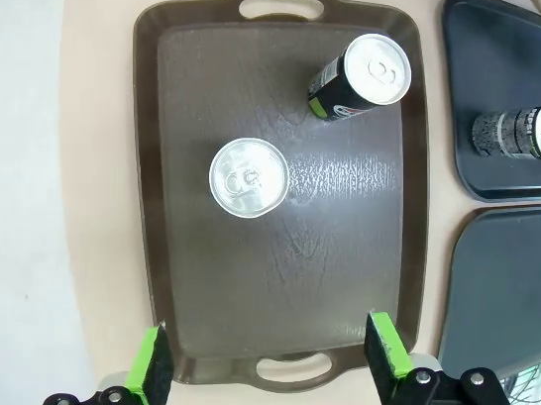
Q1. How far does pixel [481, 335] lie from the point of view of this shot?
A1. It's roughly 41.7 cm from the lens.

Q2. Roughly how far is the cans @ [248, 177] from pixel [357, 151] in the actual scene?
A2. Straight line: 16.8 cm.

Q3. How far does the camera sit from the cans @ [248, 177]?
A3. Roughly 22.9 cm from the viewpoint.

